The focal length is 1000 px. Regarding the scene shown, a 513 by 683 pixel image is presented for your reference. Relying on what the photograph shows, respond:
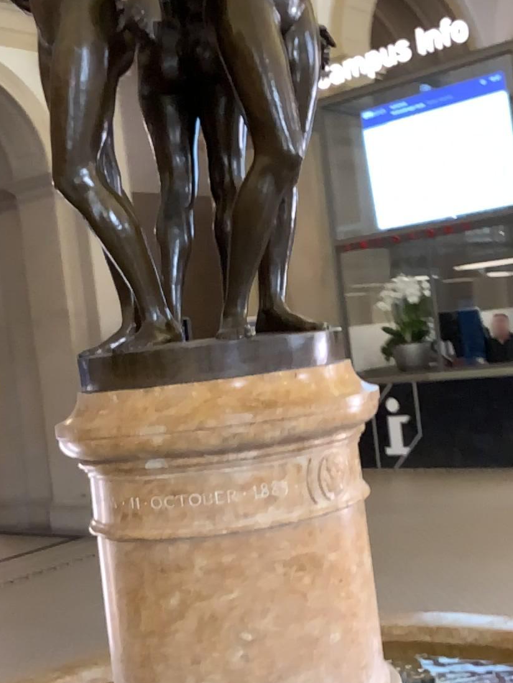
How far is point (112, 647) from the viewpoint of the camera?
5.16ft

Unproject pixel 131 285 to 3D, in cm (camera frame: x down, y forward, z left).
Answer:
(-9, 161, 20)

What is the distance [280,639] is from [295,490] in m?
0.22

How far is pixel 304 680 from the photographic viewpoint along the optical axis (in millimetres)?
1484

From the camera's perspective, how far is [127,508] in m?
1.52

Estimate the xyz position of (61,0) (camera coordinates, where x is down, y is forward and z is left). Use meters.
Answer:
(-0.52, 1.56, 0.30)

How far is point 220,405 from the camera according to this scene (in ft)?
4.73

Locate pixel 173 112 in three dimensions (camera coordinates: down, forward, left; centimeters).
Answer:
(-41, 180, 15)

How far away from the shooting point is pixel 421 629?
8.03 feet

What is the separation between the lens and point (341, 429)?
5.02 feet

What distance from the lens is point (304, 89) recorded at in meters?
1.56

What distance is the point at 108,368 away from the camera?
155 cm

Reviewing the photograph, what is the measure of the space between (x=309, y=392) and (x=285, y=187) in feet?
1.07

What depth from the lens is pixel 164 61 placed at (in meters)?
1.78
